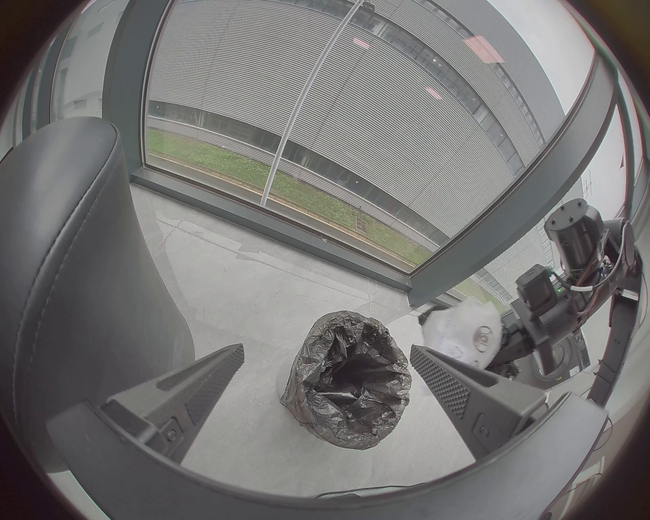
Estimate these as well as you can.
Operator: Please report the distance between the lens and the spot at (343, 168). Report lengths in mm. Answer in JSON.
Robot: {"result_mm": 530}
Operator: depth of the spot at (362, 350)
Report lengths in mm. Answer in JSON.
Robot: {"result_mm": 342}
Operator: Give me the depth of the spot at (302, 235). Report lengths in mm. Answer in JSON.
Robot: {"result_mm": 682}
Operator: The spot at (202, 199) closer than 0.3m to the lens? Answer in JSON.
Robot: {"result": false}
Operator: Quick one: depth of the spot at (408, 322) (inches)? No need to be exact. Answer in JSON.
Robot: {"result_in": 29}
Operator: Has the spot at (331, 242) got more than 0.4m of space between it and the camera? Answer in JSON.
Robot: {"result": true}
